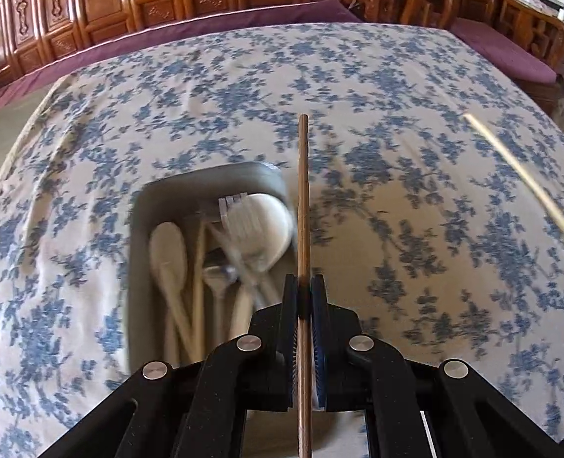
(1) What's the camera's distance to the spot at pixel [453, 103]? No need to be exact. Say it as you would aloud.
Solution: thirty-eight centimetres
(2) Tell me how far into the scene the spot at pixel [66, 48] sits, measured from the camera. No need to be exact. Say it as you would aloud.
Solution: ninety-three centimetres
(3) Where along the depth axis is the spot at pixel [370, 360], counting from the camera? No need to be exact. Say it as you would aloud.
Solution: seven centimetres
